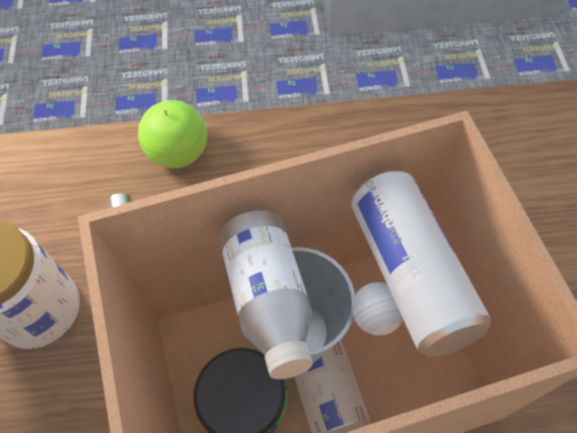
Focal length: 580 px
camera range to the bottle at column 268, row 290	40.1 centimeters
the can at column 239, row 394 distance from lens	53.1 centimeters
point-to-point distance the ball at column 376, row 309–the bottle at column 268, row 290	8.4 centimeters
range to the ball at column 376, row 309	42.7 centimeters
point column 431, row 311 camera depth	38.3 centimeters
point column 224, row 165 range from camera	69.5 centimeters
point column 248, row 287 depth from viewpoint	40.8 centimeters
